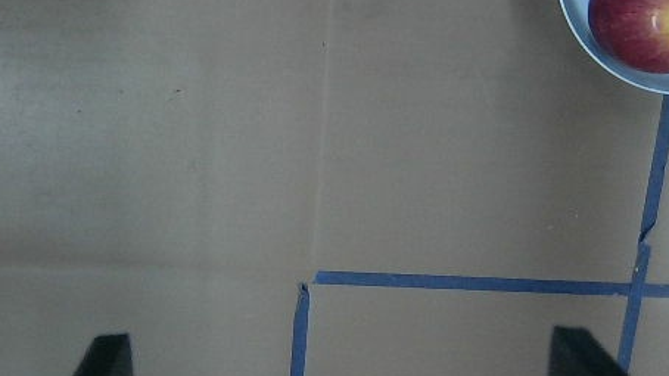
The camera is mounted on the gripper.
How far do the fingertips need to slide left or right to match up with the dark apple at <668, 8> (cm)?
19.8 right
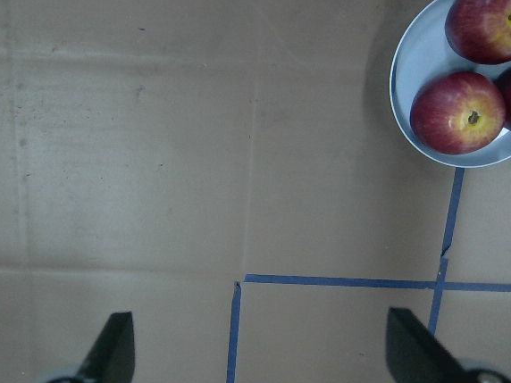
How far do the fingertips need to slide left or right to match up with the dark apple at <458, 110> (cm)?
19.8 right
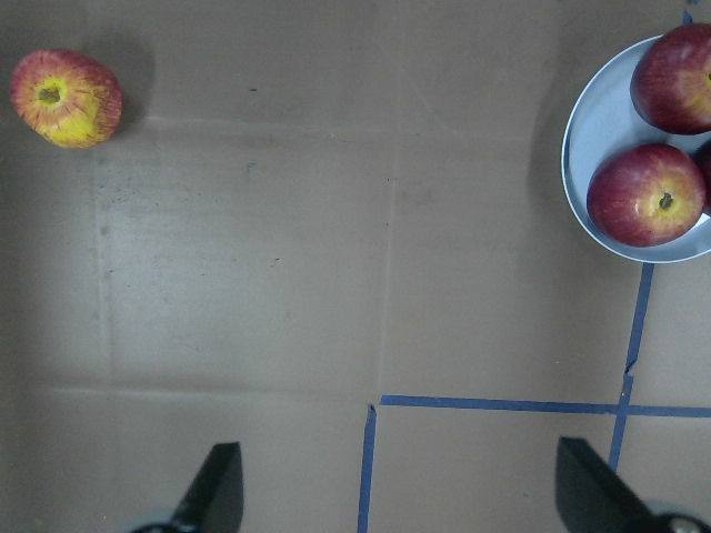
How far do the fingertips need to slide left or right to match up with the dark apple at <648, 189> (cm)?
19.9 right
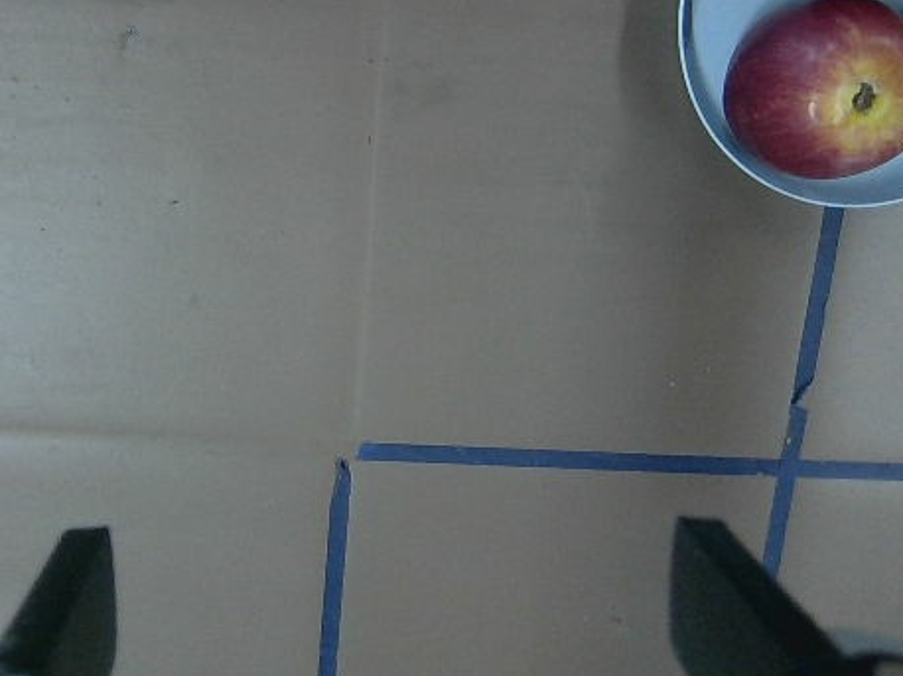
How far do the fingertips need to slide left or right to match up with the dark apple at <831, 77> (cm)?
19.7 right
